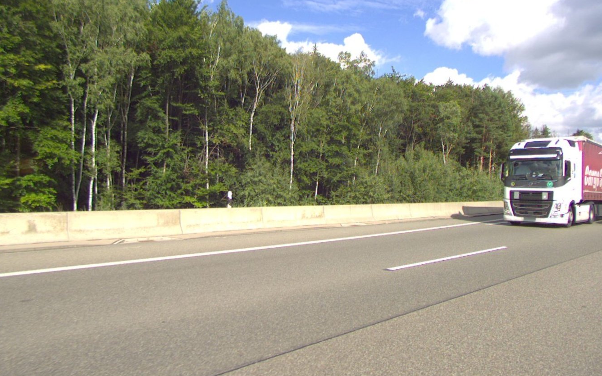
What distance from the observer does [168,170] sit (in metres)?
36.7

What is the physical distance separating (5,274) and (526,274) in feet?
30.0

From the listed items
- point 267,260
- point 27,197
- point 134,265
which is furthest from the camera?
point 27,197

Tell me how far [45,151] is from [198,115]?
1506 centimetres

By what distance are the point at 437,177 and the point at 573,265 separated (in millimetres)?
54867

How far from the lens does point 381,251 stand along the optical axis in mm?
11438

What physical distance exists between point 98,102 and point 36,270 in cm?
2568

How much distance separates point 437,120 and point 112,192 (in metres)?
57.3

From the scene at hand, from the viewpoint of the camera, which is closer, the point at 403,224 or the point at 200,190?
the point at 403,224

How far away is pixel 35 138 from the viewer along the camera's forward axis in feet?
92.7

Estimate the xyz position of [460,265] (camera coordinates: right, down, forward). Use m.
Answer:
(3.20, 1.50, 9.45)

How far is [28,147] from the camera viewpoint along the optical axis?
32510 millimetres

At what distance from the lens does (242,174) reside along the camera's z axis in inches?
1729

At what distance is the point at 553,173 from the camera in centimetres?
2046

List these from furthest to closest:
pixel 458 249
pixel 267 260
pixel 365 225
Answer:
pixel 365 225, pixel 458 249, pixel 267 260

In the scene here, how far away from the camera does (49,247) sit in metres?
10.4

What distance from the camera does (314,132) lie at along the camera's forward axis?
52.1 meters

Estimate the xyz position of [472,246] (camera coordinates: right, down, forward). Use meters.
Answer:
(4.52, 1.51, 12.45)

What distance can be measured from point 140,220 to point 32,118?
2067cm

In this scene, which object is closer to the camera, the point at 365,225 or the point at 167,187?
the point at 365,225

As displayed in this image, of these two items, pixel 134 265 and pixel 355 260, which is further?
pixel 355 260

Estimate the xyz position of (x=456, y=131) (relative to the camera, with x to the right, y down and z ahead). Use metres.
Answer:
(24.15, -8.51, 73.21)

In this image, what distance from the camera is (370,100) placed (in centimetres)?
5370
